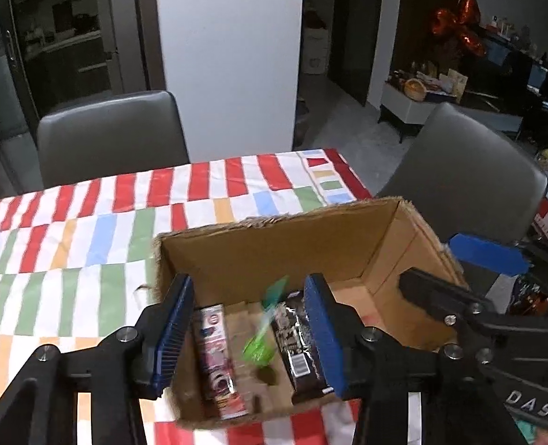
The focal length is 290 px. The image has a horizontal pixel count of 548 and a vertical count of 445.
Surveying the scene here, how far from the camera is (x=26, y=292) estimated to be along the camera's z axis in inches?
11.95

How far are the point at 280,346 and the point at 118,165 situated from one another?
0.524 metres

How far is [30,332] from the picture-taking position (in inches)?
10.41

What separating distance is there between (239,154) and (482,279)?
121.5cm

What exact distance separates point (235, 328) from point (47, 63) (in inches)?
137.68

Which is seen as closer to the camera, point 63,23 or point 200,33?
point 200,33

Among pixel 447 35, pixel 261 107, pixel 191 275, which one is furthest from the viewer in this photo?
pixel 447 35

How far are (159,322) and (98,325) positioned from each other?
294 mm

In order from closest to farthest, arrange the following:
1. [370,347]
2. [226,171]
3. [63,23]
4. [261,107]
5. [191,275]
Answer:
[370,347] → [191,275] → [226,171] → [261,107] → [63,23]

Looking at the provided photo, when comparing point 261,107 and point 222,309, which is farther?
point 261,107

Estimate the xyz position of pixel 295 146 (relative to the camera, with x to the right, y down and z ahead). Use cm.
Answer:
(15.1, -52.5, 195.1)

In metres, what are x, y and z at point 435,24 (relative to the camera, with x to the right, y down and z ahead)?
(1.360, -1.555, 1.647)

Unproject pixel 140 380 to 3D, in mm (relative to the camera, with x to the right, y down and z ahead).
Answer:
(-35, 44, 64)

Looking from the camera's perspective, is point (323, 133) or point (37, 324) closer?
point (37, 324)

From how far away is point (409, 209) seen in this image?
0.837 feet

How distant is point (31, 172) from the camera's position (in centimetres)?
126.6

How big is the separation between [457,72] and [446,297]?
105.24 inches

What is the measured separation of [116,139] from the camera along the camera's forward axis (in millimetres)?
554

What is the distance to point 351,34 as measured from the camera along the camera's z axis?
2.520 meters

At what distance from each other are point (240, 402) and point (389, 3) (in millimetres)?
2641

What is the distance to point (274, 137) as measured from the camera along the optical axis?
4.642 feet

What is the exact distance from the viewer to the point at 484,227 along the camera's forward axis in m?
0.544

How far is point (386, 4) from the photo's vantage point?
1.761 meters
